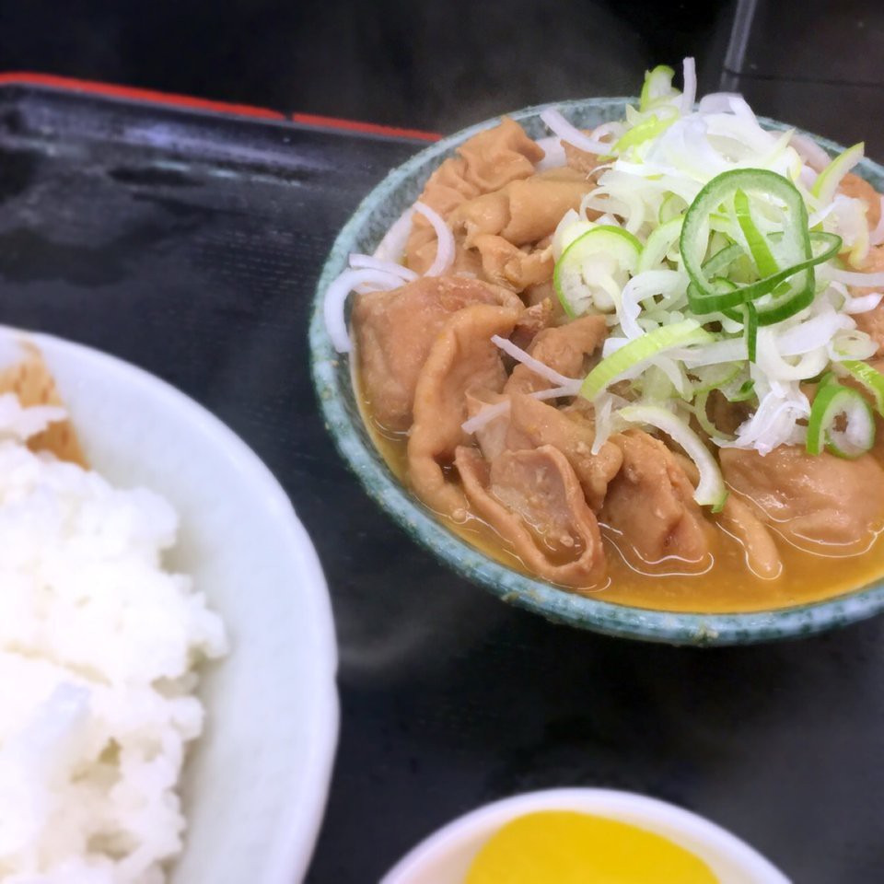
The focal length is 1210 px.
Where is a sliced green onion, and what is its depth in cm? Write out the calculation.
Location: (766, 286)
Endpoints: (692, 310), (840, 248)
Size in pixels = √((840 − 692)² + (310 − 248)²) = 160 px
Real size ≈ 2.7 cm
Depth = focal length × real size / size in pixels = 1210 × 2.7 / 160 = 20.4 cm
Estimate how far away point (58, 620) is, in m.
0.200
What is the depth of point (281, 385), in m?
0.262
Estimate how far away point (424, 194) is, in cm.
24.2
